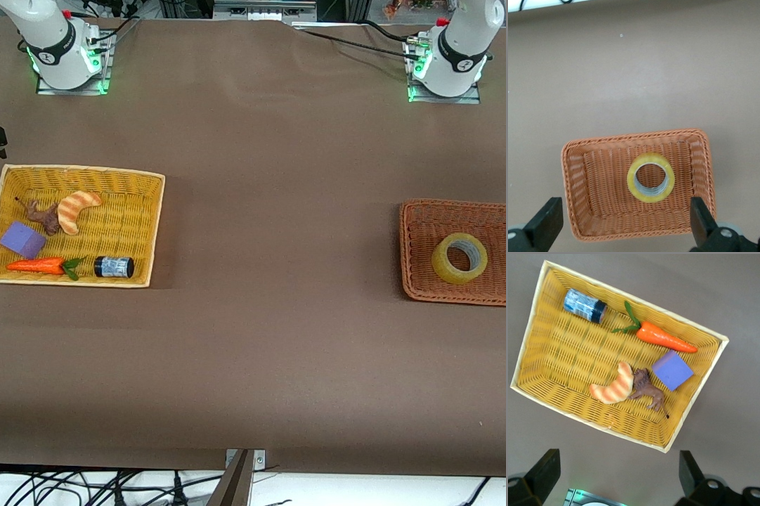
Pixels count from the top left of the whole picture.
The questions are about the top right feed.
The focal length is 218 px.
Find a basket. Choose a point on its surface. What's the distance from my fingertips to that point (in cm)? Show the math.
Where the fingertips would meet: at (627, 202), depth ≈ 16.4 cm
Basket: at (574, 180), depth ≈ 52.6 cm
Ahead = object depth − fingertip depth = 52.6 − 16.4 = 36.2 cm
Right of the fingertips ≈ -15.0 cm
Down from the fingertips ≈ 8.4 cm
Distance = √(ahead² + right² + down²) = √(36.2² + (-15.0)² + 8.4²) = 40.1 cm
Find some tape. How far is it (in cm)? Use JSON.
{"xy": [651, 177], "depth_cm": 56.0}
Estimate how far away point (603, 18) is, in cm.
55.3
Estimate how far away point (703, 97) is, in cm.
55.5
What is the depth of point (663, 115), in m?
0.56
